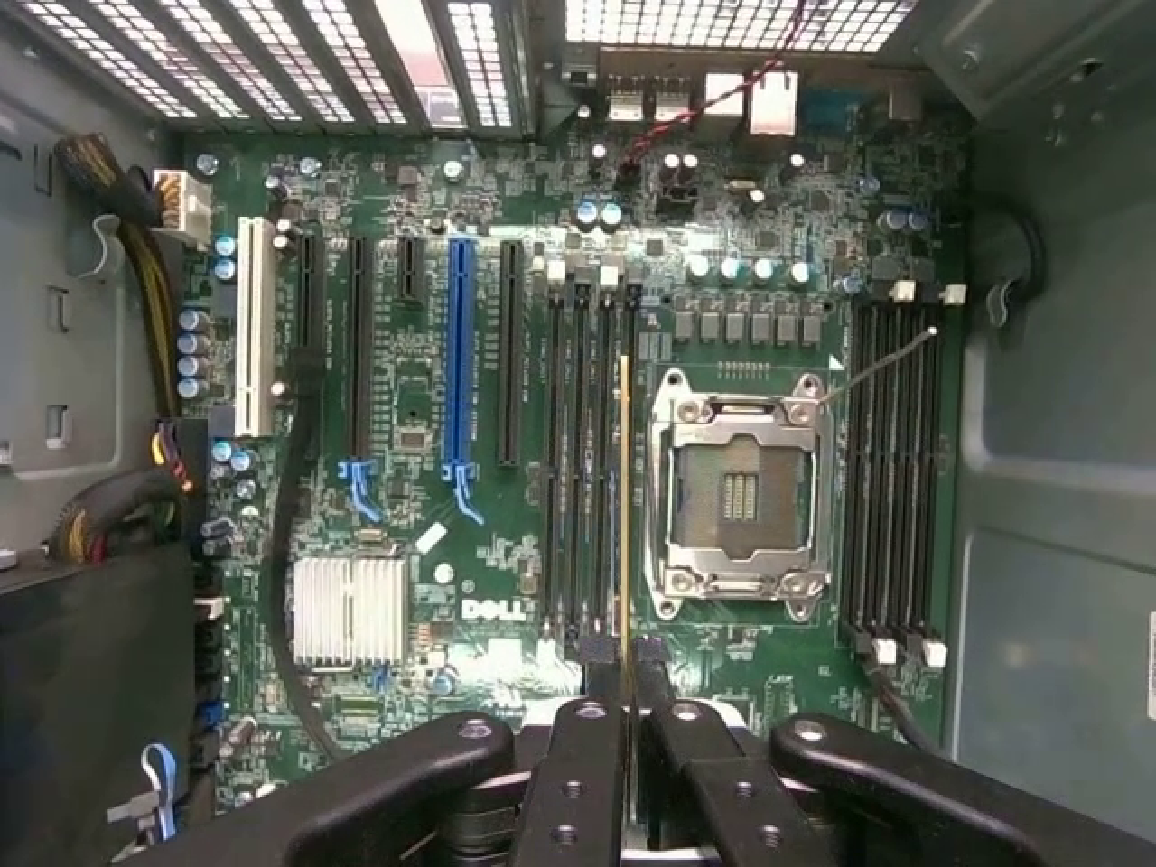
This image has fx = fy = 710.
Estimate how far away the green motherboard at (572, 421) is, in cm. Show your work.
Real size: about 26.4 cm
Edge pixels: (320, 431), (957, 407)
Size in the image = sqrt((957 - 320)^2 + (431 - 407)^2) = 637 px
Depth = focal length * real size / size in the image = 710 * 26.4 / 637 = 29.4 cm
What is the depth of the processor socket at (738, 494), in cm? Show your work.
Real size: about 8.4 cm
Edge pixels: (736, 600), (741, 396)
Size in the image = sqrt((741 - 736)^2 + (600 - 396)^2) = 204 px
Depth = focal length * real size / size in the image = 710 * 8.4 / 204 = 29.2 cm
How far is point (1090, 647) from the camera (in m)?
0.22
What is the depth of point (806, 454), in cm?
29.2
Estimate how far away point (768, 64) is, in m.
0.26
